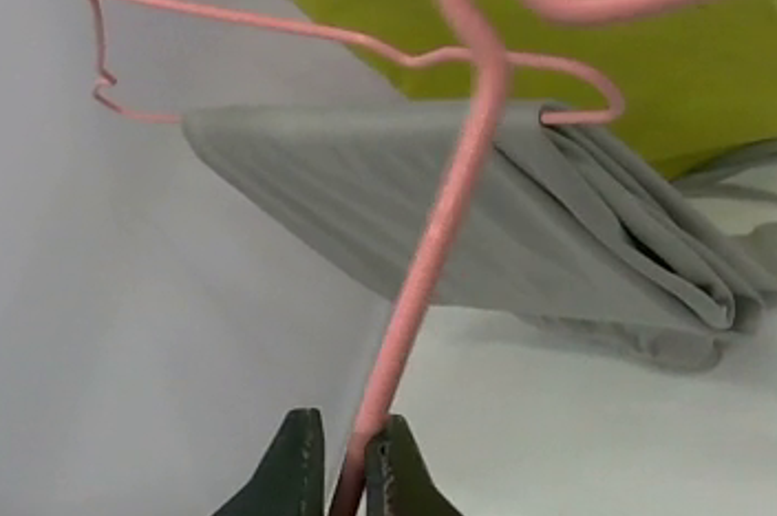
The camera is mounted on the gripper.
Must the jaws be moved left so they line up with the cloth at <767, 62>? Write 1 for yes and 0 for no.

0

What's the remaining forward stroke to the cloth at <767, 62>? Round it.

13 in.

